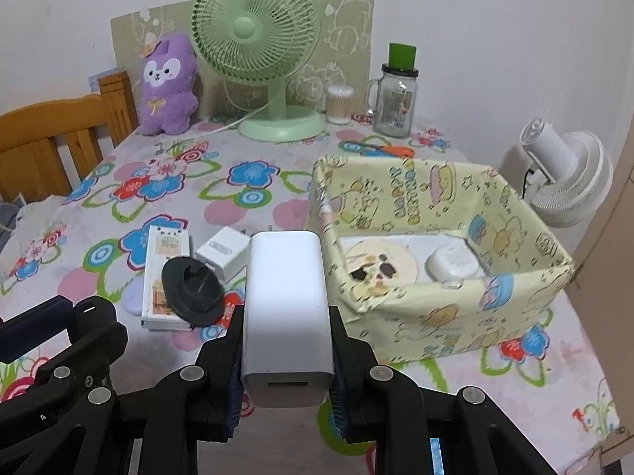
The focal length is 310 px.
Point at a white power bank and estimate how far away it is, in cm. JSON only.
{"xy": [286, 358], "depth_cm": 8.3}
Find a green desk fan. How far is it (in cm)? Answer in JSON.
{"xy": [256, 16], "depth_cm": 35.8}
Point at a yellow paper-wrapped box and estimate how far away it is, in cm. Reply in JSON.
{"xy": [358, 196], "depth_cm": 28.3}
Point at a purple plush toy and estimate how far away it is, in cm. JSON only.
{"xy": [167, 106], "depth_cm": 55.1}
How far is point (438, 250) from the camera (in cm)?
27.4
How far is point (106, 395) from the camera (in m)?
0.06
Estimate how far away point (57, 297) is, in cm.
12.5
